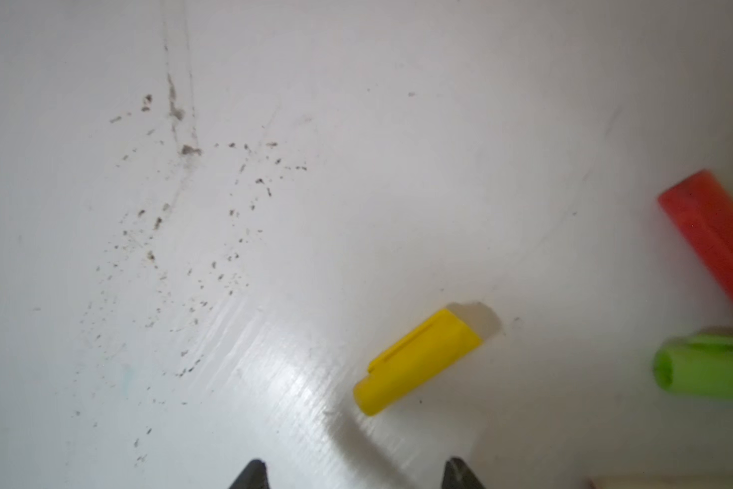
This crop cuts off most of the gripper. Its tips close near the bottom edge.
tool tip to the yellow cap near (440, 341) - 4.6 centimeters
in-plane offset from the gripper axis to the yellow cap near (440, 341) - right by 2.6 centimeters, then up by 3.2 centimeters
